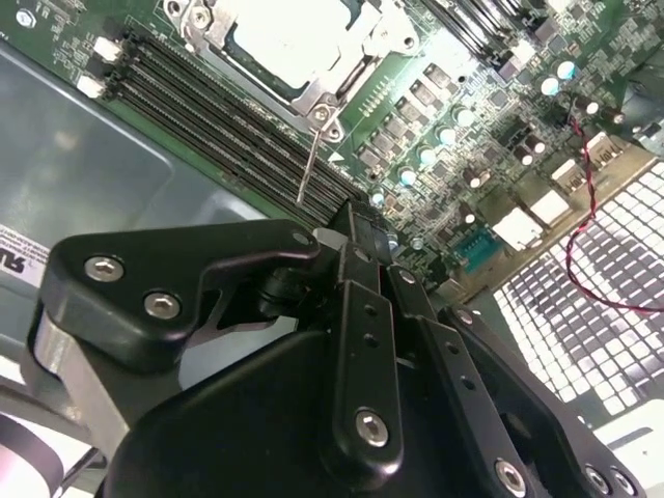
From the look of it, the surface at (323, 30) is 7.3 in from the camera.
From the look of it, the cpu at (280, 36) is 7.4 in from the camera.
From the look of it, the thin metal socket lever at (309, 165) is 8.7 in from the camera.
From the look of it, the surface at (237, 131) is 8.5 in from the camera.
From the look of it, the surface at (572, 171) is 8.3 in from the camera.
From the look of it, the surface at (319, 247) is 4.6 in from the camera.
The range from the camera to the surface at (114, 443) is 2.6 in.
Relative to the camera, the surface at (527, 452) sits at a depth of 3.6 in.
